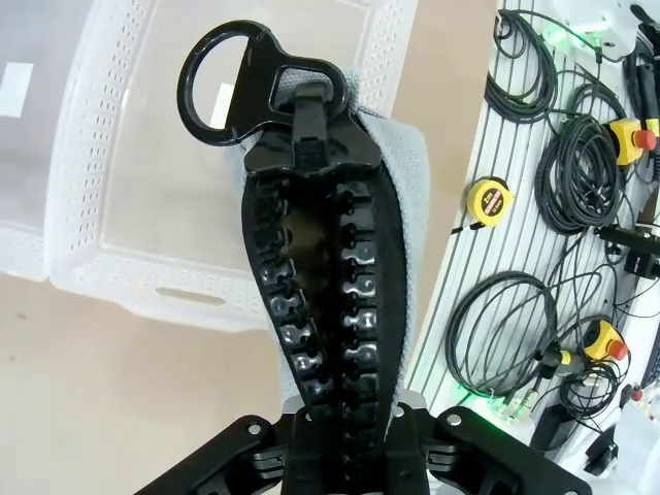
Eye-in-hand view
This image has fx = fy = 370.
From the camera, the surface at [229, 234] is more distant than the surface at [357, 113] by 19.0 cm.
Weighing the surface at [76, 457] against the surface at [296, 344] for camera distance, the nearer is the surface at [296, 344].
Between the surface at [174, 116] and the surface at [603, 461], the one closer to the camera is the surface at [174, 116].
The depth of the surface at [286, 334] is 9.2 cm.
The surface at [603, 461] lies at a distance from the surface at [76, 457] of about 112.5 cm.
